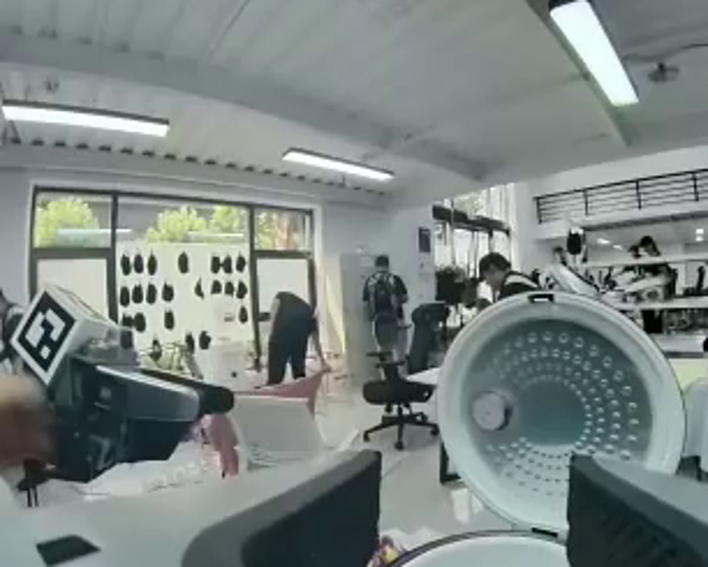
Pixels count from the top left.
- What is the depth value of the point at column 452, row 70? Round it. Answer in a sentence.
- Seen from the camera, the point at column 452, row 70 lies at a depth of 227 centimetres.
- quick check: the point at column 526, row 195 or the point at column 327, row 72 closer to cam? Answer in a sentence.
- The nearer to the camera, of the point at column 526, row 195 and the point at column 327, row 72, is the point at column 327, row 72.
- What's the distance to the point at column 447, row 100 from the camera position? Round it. Answer in a sentence.
- The camera sees the point at column 447, row 100 at a depth of 271 centimetres.
- How far from the camera would you say the point at column 491, row 181 is? Round it. Answer in a sentence.
- In this image, the depth of the point at column 491, row 181 is roughly 392 centimetres.
- In this picture, how far from the camera is the point at column 195, row 313? Round it. Answer in a sentence.
- From the lens, the point at column 195, row 313 is about 441 centimetres away.
- Now find how far the point at column 369, row 399 is from the point at column 327, row 72. Round it. Answer in a sentence.
- From the point at column 327, row 72 to the point at column 369, row 399 it is 261 centimetres.
- Estimate how far from the lens the point at column 369, row 399 is. Round it. Answer in a sentence.
- The point at column 369, row 399 is at a depth of 297 centimetres.
- How much distance lies between the point at column 452, row 70 and the point at column 526, row 195, point to point? Round it. Answer in a sentence.
- Measured in 3D, the distance from the point at column 452, row 70 to the point at column 526, row 195 is 232 centimetres.
